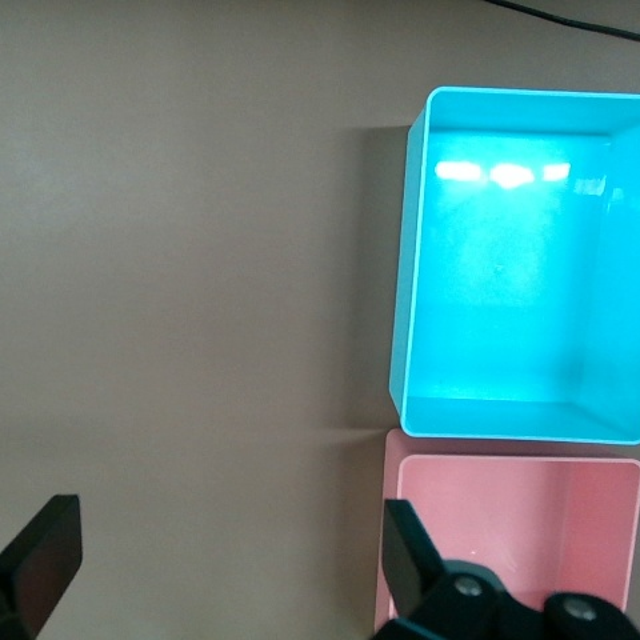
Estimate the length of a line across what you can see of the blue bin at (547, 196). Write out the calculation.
Actual size ≈ 32.4 cm
Edge pixels: (527, 437), (553, 93)
Size in pixels = √((553 - 527)² + (437 - 93)²) = 345 px
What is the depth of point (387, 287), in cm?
57.2
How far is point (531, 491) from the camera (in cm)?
59.8
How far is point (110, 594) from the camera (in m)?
0.623
